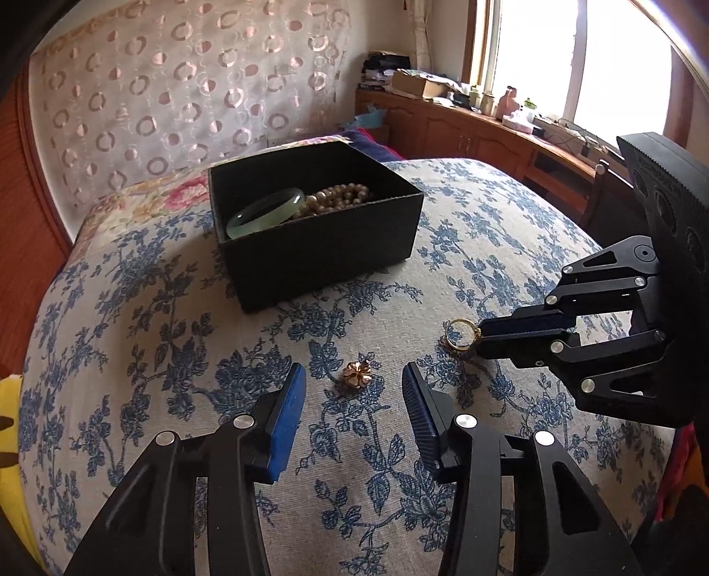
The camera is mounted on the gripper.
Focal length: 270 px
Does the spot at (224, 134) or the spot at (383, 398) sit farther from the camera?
The spot at (224, 134).

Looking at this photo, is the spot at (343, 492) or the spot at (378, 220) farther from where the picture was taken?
The spot at (378, 220).

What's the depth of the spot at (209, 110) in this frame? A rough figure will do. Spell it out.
Fifty-two inches.

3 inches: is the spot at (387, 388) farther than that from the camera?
Yes.

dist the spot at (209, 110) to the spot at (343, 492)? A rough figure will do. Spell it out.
Eighty-two inches.

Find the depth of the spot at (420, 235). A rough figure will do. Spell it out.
Nine inches.

